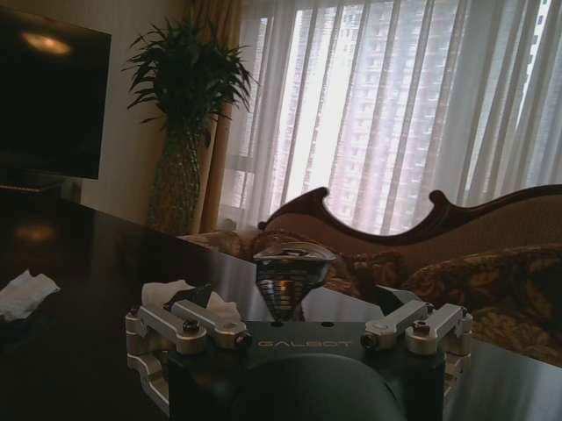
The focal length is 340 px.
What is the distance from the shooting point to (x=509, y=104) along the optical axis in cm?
184.0

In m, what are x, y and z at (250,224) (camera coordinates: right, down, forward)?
(-0.208, 0.089, 2.677)

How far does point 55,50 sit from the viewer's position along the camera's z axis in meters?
2.047

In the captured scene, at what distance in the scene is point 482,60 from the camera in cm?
189.3

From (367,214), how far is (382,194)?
6.34 inches

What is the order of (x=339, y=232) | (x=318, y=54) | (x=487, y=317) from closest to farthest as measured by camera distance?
(x=487, y=317) → (x=339, y=232) → (x=318, y=54)

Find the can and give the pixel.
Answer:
(288,279)

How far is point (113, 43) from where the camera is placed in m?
2.384

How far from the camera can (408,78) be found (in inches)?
82.02

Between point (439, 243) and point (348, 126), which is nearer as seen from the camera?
point (439, 243)

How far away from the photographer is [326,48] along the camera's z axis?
2.344m

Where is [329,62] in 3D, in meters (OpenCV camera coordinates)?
(0.355, -1.022, 2.328)

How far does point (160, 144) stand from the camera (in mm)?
2876

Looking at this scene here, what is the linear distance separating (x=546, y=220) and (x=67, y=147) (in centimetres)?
253.0

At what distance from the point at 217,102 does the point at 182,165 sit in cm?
44.7

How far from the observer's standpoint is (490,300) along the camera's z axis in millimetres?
1143

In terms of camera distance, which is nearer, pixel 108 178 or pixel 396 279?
pixel 396 279

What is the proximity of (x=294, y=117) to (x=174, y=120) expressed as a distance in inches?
33.95
